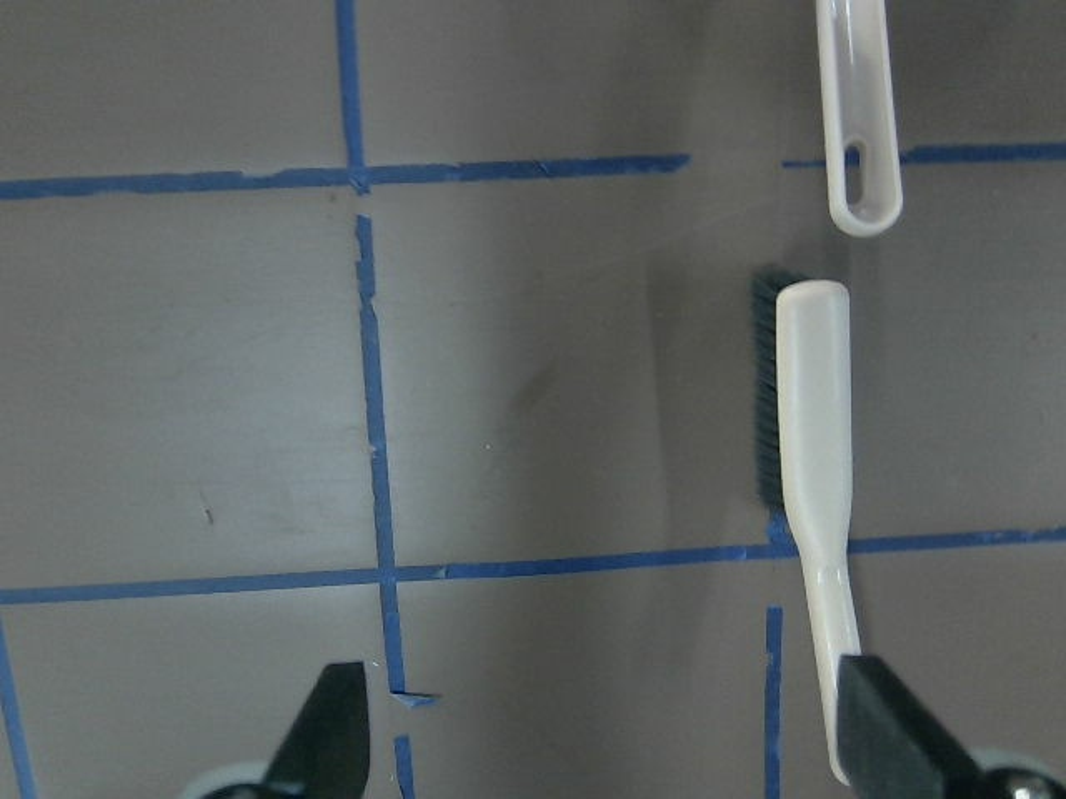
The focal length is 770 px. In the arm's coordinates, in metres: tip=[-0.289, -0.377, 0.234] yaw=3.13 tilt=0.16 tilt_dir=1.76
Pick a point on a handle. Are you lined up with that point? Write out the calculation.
Handle: pixel (853, 32)
Going straight down, the gripper lands at: (548, 387)
Offset right in the image ≈ 0.142 m
Offset up in the image ≈ 0.164 m
Image right, in the arm's axes = (cos(yaw), sin(yaw)) = (cos(3.13), sin(3.13)) = (-1.000, 0.012)
Image up, in the arm's axes = (-sin(yaw), cos(yaw)) = (-0.012, -1.000)
Move = offset right × image right + offset up × image up = 0.142 × (-1.000, 0.012) + 0.164 × (-0.012, -1.000) = (-0.144, -0.162) m
Target = tip + move = (-0.289, -0.377) + (-0.144, -0.162) = (-0.433, -0.539) m
Distance to move = √((-0.144)² + (-0.162)²) = 0.217 m
Lined up (within 0.02 m)? 0.217 ≥ 0.02, so no
